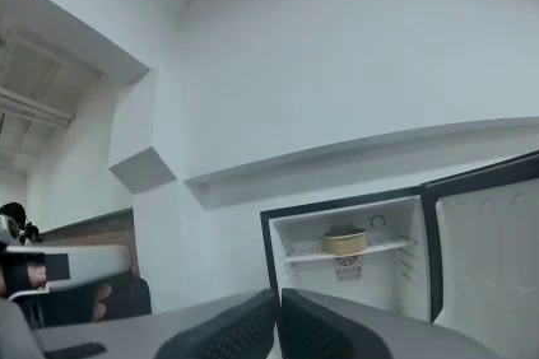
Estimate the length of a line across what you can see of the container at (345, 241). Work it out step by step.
Physical size: about 11.3 cm
Edges: (322, 242), (365, 237)
Size in the image = sqrt((365 - 322)^2 + (242 - 237)^2) = 43 px
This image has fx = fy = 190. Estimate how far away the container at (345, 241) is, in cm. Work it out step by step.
Depth = focal length * physical size / size in the image = 190 * 11.3 / 43 = 49.9 cm
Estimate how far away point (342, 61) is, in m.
0.74
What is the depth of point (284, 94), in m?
0.80
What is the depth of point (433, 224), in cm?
34.0
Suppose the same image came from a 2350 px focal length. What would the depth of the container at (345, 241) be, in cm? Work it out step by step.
Depth = focal length * physical size / size in the image = 2350 * 11.3 / 43 = 617.6 cm
